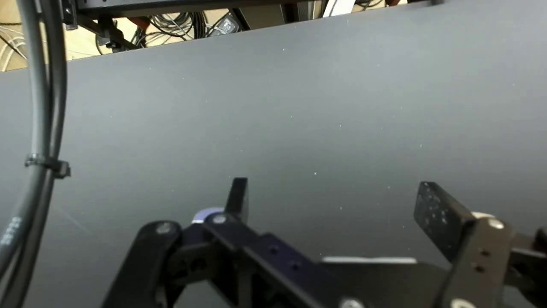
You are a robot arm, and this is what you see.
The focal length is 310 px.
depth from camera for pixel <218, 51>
The camera is 446 mm from pixel <218, 51>.
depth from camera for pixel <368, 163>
The camera is 434 mm from pixel <368, 163>.
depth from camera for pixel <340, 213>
The camera is 440 mm from pixel <340, 213>.
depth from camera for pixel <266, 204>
The camera is 451 mm from pixel <266, 204>.
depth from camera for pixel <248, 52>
The camera is 442 mm from pixel <248, 52>.
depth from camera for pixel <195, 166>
The camera is 460 mm from pixel <195, 166>.
